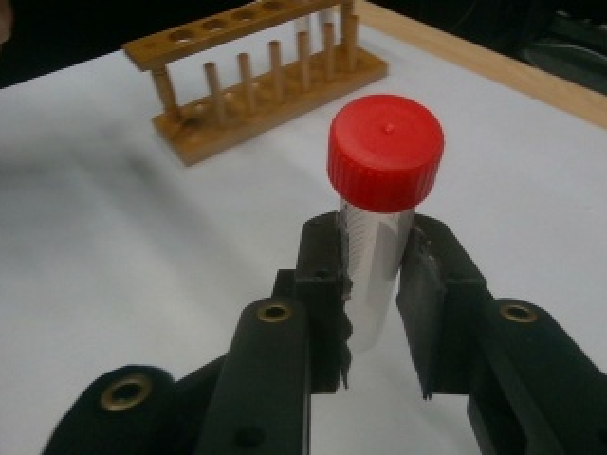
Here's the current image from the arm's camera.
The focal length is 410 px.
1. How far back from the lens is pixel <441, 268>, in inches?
3.0 in
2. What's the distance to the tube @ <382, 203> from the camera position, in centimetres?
6.3 cm
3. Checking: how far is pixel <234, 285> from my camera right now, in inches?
11.1 in
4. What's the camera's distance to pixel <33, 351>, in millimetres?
257 mm
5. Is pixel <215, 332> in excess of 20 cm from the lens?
yes
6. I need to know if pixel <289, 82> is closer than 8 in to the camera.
no
